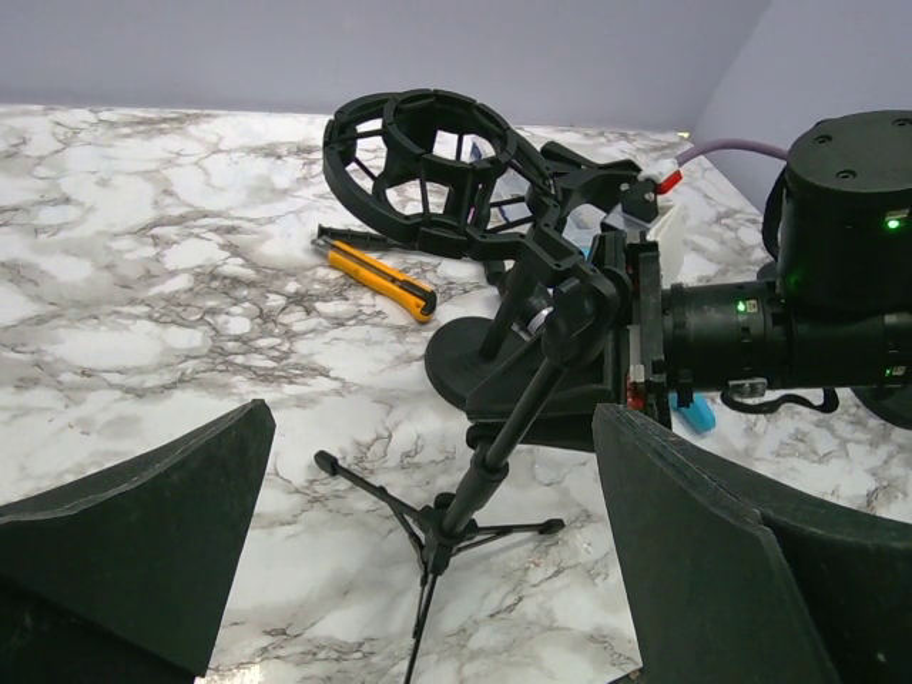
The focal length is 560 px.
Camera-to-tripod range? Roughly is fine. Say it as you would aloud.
Three hundred fifty-one millimetres.
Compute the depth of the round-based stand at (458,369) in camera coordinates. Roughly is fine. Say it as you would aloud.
Five hundred six millimetres.
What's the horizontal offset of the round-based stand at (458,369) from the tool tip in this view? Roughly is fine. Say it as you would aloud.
Right five millimetres.
